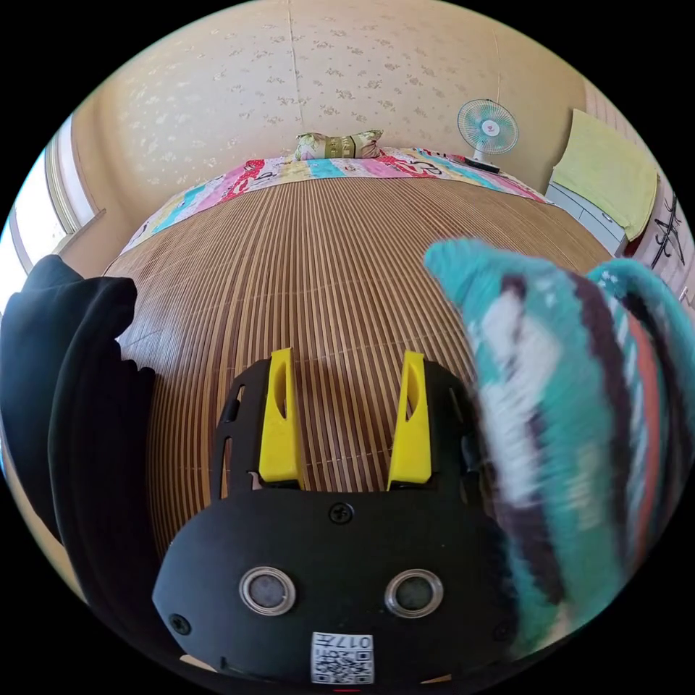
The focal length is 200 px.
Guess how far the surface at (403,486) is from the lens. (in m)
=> 0.061 meters
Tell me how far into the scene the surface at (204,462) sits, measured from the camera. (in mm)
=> 129 millimeters
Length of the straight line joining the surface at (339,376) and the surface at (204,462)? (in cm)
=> 14.0 centimeters
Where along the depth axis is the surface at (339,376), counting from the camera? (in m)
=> 0.169 meters
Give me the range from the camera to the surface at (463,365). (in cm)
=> 17.0 centimeters
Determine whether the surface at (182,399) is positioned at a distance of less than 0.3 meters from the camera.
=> Yes
